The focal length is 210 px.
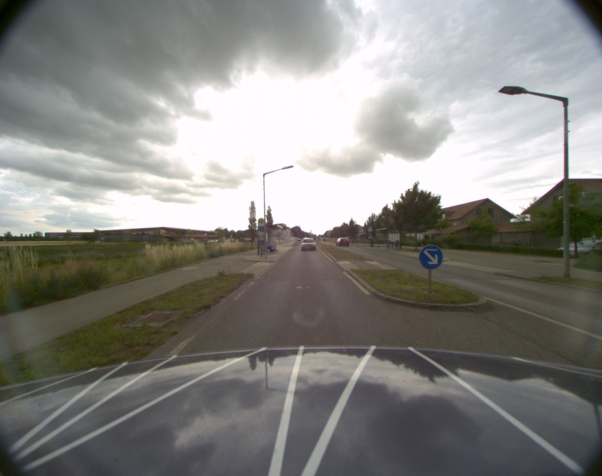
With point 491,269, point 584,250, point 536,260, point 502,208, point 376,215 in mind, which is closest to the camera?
point 491,269

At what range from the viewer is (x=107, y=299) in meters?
6.34

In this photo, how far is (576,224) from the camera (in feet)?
46.3

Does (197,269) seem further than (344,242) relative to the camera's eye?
No

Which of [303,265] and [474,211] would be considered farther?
[474,211]

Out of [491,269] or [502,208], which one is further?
[502,208]

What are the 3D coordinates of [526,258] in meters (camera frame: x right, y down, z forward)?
(16.31, 1.30, 15.37)

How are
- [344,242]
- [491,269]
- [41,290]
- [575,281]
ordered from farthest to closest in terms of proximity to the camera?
[344,242]
[491,269]
[575,281]
[41,290]

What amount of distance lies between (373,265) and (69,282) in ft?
42.6

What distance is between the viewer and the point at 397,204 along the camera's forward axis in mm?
21648

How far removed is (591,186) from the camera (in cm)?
2863

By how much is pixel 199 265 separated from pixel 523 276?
16.4 meters

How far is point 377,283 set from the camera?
7.24 m

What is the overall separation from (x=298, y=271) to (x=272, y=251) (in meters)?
10.2

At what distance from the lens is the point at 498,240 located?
37.9 meters

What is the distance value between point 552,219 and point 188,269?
2556cm

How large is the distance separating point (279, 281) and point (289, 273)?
1.76m

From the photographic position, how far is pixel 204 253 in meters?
15.9

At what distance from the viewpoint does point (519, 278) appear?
8460 mm

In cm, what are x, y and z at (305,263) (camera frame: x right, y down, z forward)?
(20, 149, 1350)

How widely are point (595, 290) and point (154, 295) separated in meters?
13.2

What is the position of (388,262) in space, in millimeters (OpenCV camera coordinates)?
(5751, 1488, 14061)

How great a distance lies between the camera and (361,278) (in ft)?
26.4
